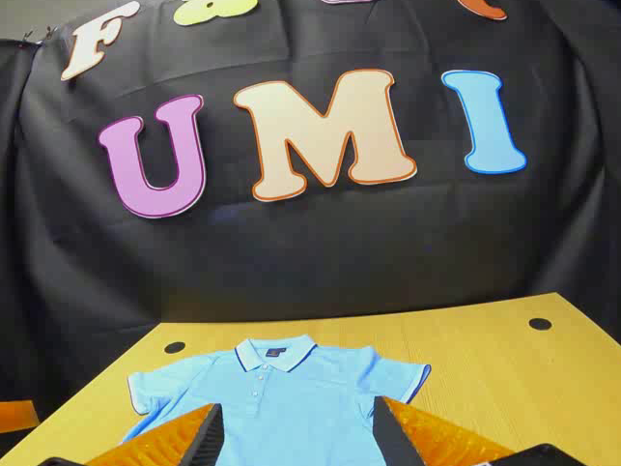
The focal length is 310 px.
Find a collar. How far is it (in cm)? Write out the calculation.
Pixel: (298, 344)
Opposite edges: (237, 357), (309, 352)
Apparent size = √((309 − 237)² + (357 − 352)²) = 72 px
Physical size ≈ 15.1 cm
Distance from the camera = focal length × physical size / apparent size = 310 × 15.1 / 72 = 65.0 cm
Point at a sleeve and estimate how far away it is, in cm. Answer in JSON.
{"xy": [157, 386], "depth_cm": 52.8}
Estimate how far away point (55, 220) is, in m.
0.68
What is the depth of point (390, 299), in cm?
70.9
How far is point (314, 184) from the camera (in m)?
0.63
